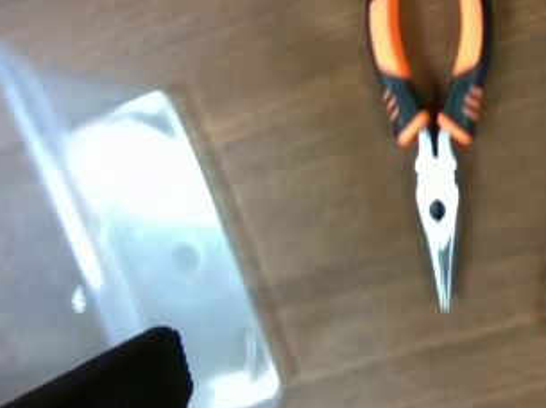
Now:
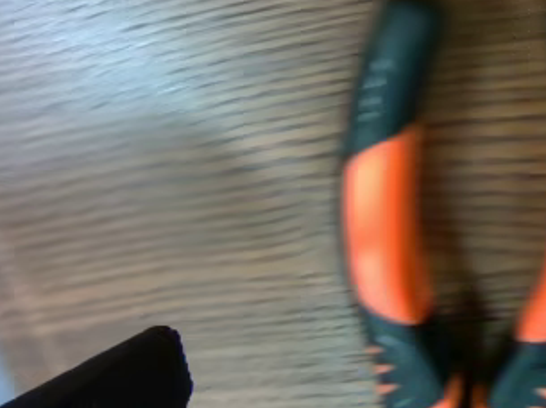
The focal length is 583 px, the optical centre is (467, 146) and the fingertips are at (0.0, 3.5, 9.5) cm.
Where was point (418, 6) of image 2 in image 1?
out of view
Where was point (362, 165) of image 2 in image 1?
[374, 4]
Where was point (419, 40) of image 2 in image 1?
out of view
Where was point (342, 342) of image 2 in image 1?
[375, 118]
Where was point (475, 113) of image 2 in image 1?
out of view
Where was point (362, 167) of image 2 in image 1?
[374, 5]
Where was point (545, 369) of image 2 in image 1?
[466, 88]
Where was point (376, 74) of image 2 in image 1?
out of view
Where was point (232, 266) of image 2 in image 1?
[317, 87]
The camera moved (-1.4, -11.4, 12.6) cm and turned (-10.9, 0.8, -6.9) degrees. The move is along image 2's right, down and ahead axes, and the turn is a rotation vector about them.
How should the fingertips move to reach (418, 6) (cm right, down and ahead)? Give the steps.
Match in image 1: out of view, so can't triangulate
Depth ≈ 9.9 cm
Right of the camera = (x - centre x) · depth / focal length = (418 - 467) · 9.9 / 583 = -0.8 cm
Down from the camera = (y - centre y) · depth / focal length = (6 - 146) · 9.9 / 583 = -2.4 cm
From the fingertips = (right, down, depth) - fingertips = (-0.8, -2.4, 9.9) - (0.0, 3.5, 9.5) = (-0.8, -5.9, 0.4) cm
Between the fingers? no
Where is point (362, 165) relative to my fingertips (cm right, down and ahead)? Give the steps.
Match in image 1: (374, 4)
Lens distortion: small
Without the rotation = (374, 4) rotated by (10.9, -0.8, 6.9) degrees = (385, -133)
Shift in y = -133 - 165 = -298 px
Pixels from centre = -133 - 146 = -279 px
Depth = (focal length · move down - pixels from centre · move ahead) / shift = (583 · (-11.4) - (-279) · 12.6) / (-298) = (-6646.2 - (-3515.4)) / (-298) = -3130.8 / (-298) = 10.5 cm
Right of the camera = (x - centre x) · depth / focal length = (362 - 467) · 10.5 / 583 = -1.9 cm
Down from the camera = (y - centre y) · depth / focal length = (165 - 146) · 10.5 / 583 = 0.3 cm
From the fingertips = (right, down, depth) - fingertips = (-1.9, 0.3, 10.5) - (0.0, 3.5, 9.5) = (-1.9, -3.2, 1.0) cm
Between the fingers? no
